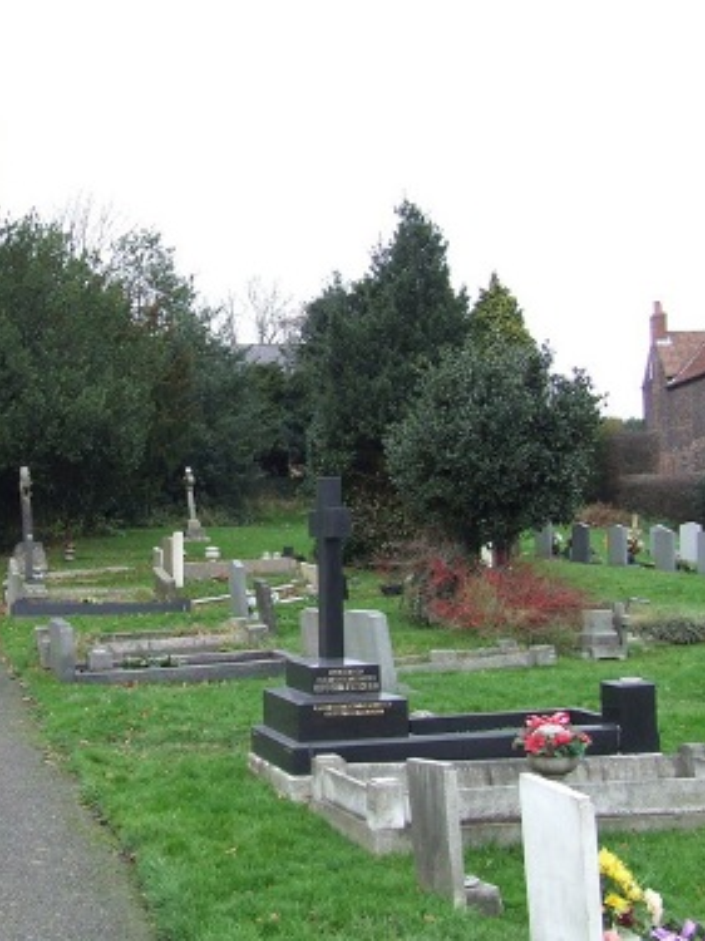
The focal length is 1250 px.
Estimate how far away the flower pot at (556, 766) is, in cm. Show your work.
Edge pixels: (527, 763), (579, 763)
Actual size ≈ 34.5 cm
Apparent size = 579 - 527 = 52 px
Distance from the camera = focal length × actual size / apparent size = 1250 × 34.5 / 52 = 829.3 cm
